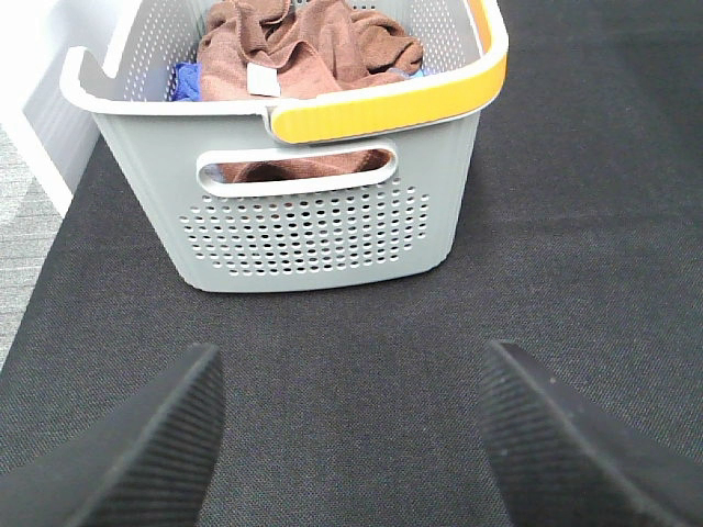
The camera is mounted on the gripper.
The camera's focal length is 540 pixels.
fingertip proximity the grey perforated basket located at (320, 232) or the towel located at (234, 56) = The grey perforated basket
